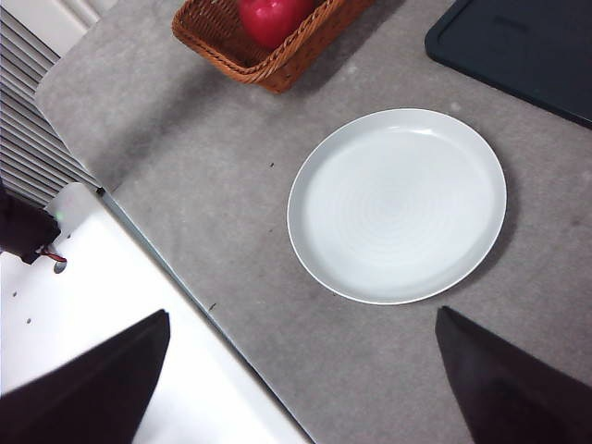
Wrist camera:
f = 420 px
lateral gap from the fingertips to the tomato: left by 3.1 cm
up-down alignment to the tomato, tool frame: up by 11.3 cm
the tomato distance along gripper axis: 39.4 cm
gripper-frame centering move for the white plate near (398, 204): right by 8.4 cm, down by 4.9 cm
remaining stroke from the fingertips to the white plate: 24.6 cm
